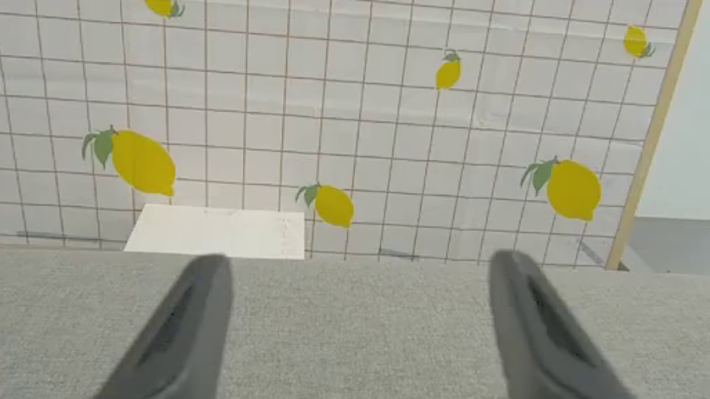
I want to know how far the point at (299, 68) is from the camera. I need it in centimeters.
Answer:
86.0 centimeters
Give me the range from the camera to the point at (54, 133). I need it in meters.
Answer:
0.869 meters
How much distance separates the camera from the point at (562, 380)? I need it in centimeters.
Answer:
8.8 centimeters
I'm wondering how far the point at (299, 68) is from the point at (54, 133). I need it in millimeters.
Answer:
331 millimeters
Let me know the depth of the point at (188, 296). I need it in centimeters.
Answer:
10.0 centimeters
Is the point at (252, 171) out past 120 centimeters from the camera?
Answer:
no
